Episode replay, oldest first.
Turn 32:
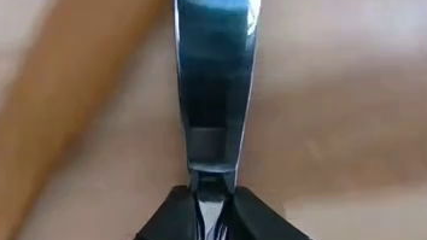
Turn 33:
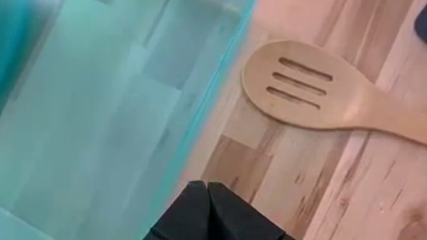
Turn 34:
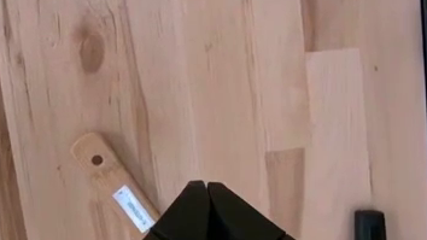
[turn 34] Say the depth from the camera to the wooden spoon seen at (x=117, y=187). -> Roughly 27.1 cm.
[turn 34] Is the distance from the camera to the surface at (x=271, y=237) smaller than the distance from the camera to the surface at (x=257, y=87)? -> yes
